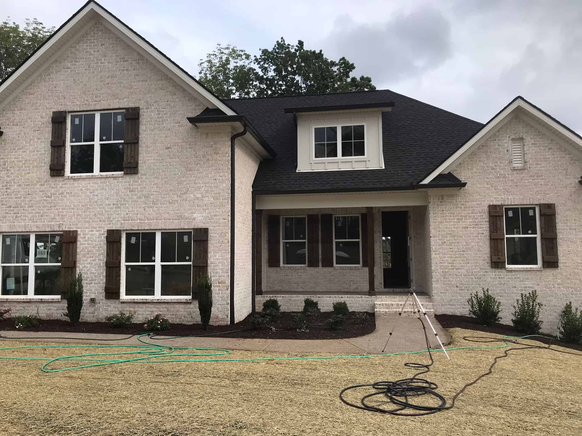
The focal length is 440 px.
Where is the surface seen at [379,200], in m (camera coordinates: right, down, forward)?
(2.48, -0.48, 12.29)

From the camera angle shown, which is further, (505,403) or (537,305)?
(537,305)

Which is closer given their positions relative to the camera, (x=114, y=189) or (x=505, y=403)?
(x=505, y=403)

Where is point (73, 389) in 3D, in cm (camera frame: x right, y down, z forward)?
(-271, 215, 548)

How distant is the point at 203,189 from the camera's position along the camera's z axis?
10711 millimetres

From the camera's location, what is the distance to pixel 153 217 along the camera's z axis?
10.9 meters

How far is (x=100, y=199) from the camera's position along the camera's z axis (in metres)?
11.1

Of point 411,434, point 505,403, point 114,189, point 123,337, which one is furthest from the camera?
point 114,189

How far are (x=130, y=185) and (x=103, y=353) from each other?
4.65 metres

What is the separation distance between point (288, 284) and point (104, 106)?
24.0 ft

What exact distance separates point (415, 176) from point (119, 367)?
8.85 m

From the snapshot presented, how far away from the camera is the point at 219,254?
10.5m

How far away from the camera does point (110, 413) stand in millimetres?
4625

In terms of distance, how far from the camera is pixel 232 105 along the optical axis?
58.3 feet

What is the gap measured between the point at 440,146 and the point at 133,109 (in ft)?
29.0

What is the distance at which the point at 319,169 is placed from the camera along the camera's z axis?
1325 cm

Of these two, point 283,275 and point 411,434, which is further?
point 283,275

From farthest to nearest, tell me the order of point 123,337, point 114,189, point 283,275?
1. point 283,275
2. point 114,189
3. point 123,337

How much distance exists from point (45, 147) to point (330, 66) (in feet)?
81.4

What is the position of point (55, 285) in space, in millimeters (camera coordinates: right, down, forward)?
(-6008, 1731, 11203)

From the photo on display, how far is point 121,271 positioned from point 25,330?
7.87 feet

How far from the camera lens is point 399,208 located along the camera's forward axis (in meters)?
13.7

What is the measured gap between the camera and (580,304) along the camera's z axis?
35.9ft
